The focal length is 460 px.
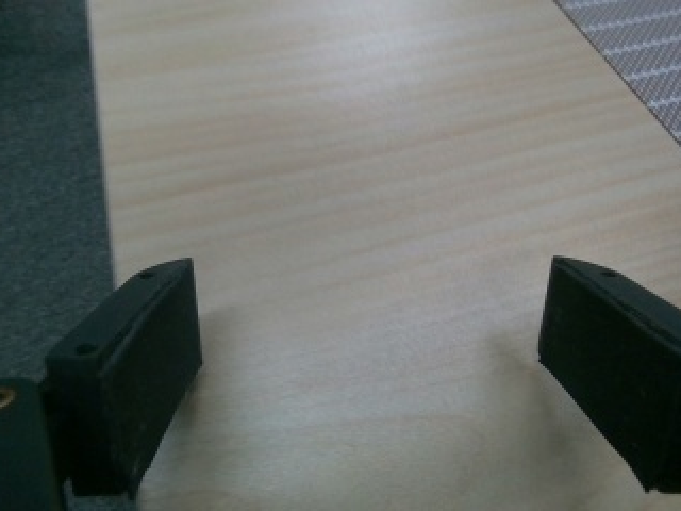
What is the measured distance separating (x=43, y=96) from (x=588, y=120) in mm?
1177

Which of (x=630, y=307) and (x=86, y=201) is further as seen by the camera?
(x=86, y=201)

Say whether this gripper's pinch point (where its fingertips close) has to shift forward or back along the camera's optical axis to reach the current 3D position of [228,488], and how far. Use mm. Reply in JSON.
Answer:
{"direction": "back", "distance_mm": 21}

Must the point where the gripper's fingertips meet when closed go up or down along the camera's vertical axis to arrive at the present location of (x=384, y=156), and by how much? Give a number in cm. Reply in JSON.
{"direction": "up", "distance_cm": 3.6}

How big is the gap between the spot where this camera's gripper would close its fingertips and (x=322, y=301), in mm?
11

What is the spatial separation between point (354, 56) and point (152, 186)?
8.0 cm

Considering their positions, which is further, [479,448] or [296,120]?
[296,120]

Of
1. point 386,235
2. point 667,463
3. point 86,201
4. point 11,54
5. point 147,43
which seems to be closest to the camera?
point 667,463

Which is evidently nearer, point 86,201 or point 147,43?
point 147,43

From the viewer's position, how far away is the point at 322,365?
10.5 centimetres

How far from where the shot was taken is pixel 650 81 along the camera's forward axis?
15.5 cm

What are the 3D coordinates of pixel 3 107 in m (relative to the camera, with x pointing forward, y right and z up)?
(0.987, -0.744, 0.326)

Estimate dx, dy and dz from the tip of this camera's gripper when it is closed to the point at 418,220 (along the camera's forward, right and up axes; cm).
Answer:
(1.1, 1.5, 1.7)

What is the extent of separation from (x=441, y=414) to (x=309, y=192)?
0.066 metres

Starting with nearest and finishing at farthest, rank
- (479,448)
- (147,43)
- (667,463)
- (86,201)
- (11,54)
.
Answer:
(667,463) → (479,448) → (147,43) → (86,201) → (11,54)

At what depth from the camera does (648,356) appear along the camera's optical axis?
0.068 meters

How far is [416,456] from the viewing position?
0.319ft

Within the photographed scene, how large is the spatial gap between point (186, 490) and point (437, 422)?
2.13 inches

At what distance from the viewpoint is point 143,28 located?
0.517ft

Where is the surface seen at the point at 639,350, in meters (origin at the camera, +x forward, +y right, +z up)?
(0.070, 0.045, -0.014)

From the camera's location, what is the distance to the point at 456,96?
14.8 centimetres

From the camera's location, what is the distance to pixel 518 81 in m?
0.152

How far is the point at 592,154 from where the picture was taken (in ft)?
0.456

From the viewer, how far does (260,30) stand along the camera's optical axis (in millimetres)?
159

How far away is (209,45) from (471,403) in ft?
0.451

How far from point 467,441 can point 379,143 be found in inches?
3.29

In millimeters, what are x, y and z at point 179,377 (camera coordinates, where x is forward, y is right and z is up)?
(83, -29, -22)
